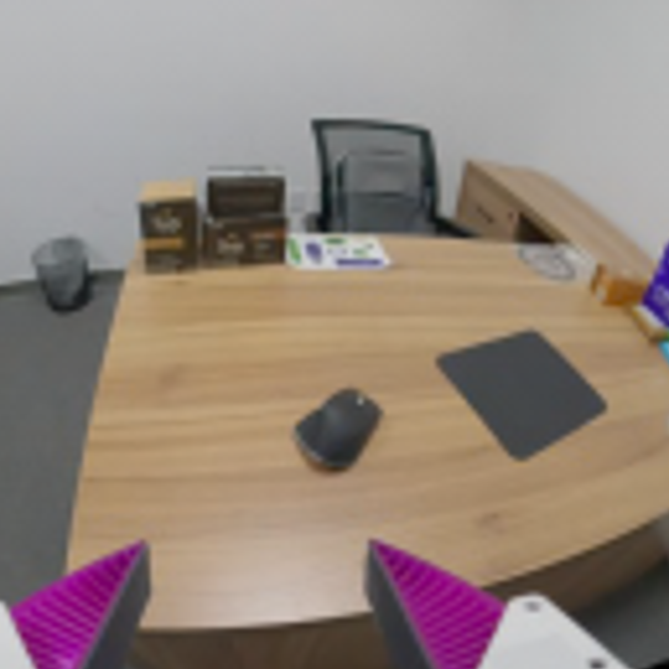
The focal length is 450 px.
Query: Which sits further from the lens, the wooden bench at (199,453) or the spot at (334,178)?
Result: The spot at (334,178)
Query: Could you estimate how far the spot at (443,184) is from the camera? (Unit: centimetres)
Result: Around 211.6 centimetres
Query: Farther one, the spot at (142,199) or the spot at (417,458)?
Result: The spot at (142,199)
